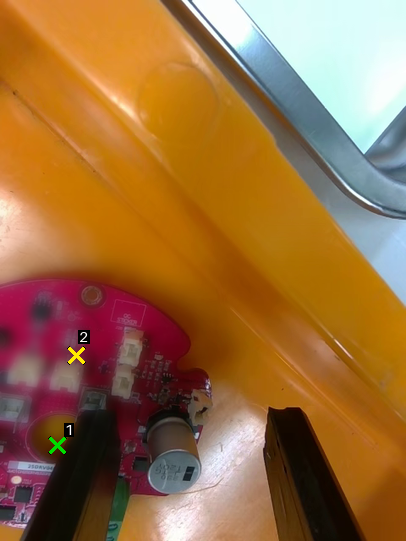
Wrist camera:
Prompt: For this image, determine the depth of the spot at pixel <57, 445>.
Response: 11.1 centimeters.

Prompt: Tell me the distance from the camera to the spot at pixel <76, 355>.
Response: About 9.9 centimeters.

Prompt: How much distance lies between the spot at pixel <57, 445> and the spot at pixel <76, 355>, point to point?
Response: approx 3.8 centimeters

